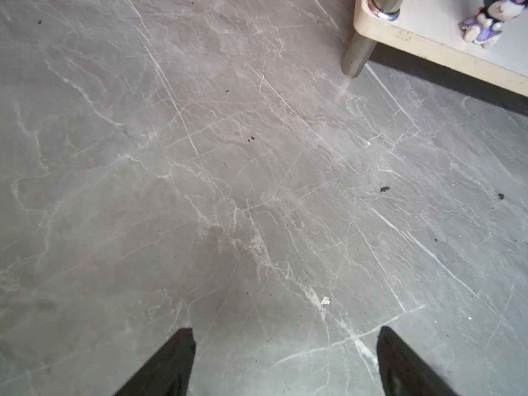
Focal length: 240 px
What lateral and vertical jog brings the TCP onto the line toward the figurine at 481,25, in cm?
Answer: Right 17.6 cm / up 12.7 cm
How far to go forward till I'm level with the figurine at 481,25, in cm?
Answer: ~18.7 cm
